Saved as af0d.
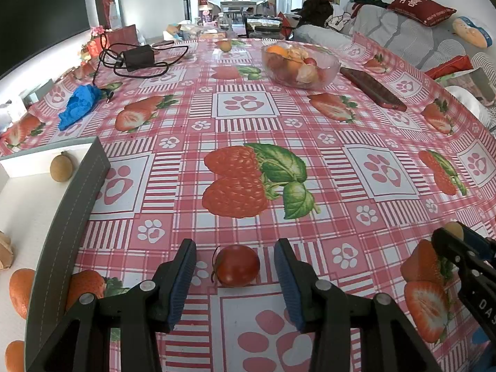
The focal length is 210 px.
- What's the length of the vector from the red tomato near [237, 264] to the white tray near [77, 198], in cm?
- 12.1 cm
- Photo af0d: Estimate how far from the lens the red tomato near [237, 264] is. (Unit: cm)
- 10.4 cm
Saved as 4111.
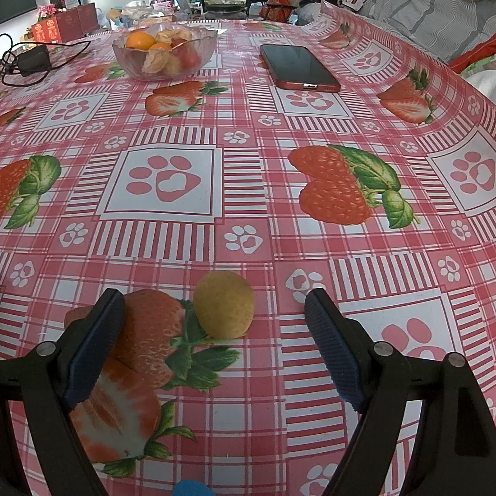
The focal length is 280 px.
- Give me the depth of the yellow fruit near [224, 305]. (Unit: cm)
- 10.3 cm
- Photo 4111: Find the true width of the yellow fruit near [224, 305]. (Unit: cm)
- 2.5 cm
